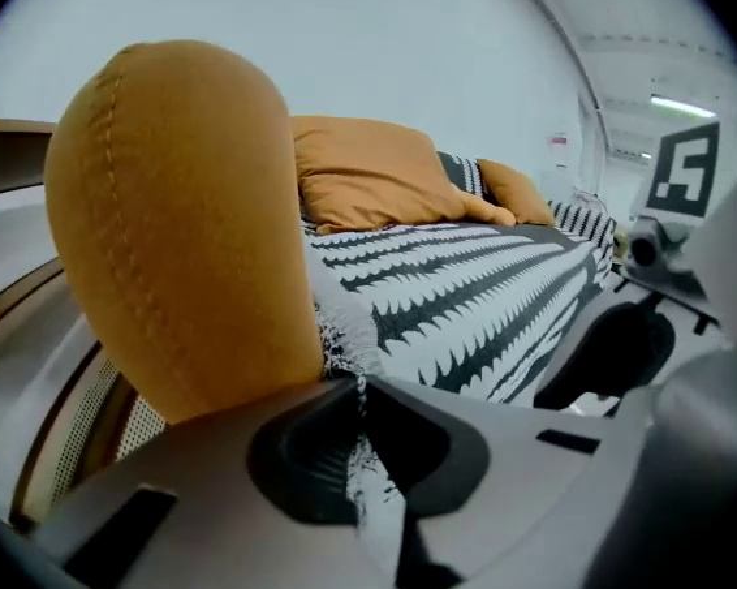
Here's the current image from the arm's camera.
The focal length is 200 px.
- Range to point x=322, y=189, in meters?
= 0.38
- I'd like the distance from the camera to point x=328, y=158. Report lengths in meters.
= 0.38
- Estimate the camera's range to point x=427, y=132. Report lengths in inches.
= 25
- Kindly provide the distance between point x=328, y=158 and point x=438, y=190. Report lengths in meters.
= 0.31
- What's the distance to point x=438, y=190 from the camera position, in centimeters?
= 50
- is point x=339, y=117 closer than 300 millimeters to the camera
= No
